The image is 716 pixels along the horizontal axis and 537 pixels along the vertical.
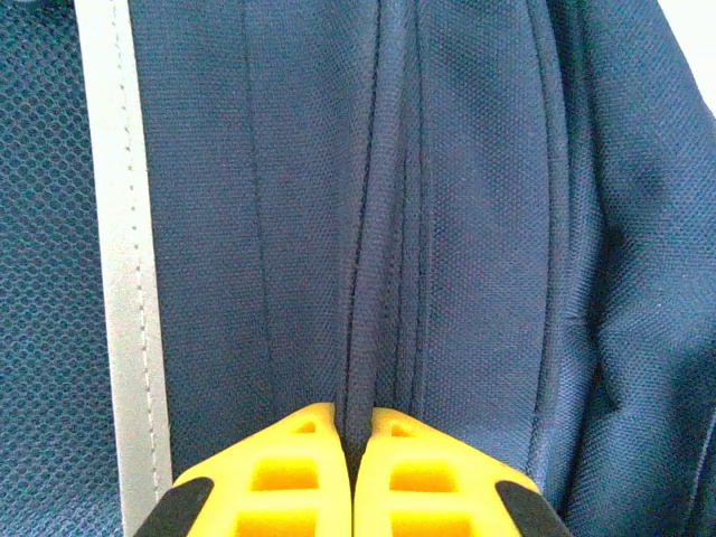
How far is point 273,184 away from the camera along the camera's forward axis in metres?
0.10

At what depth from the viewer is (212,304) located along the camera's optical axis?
0.329 ft

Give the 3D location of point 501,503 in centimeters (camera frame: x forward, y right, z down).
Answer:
(6.2, 2.1, 3.3)

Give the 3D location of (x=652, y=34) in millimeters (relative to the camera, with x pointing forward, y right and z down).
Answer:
(99, 69, -54)

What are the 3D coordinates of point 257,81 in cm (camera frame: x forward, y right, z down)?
(9.8, -2.1, -4.3)

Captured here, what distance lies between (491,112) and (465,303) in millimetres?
43

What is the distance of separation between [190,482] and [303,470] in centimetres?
1.8

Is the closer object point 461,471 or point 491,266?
point 461,471

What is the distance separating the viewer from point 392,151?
8.3 centimetres

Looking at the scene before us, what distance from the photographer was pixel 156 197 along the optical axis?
9.7 cm

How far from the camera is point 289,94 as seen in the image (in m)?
0.10

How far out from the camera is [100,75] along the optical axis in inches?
3.64

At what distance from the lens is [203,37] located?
9.7cm

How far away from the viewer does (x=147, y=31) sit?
9.5cm

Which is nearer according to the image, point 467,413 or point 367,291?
point 367,291

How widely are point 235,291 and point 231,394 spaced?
0.02 m

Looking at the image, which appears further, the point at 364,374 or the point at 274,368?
the point at 274,368

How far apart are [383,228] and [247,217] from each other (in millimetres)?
35

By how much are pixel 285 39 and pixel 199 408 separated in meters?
0.09

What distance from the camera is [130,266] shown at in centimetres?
9.5
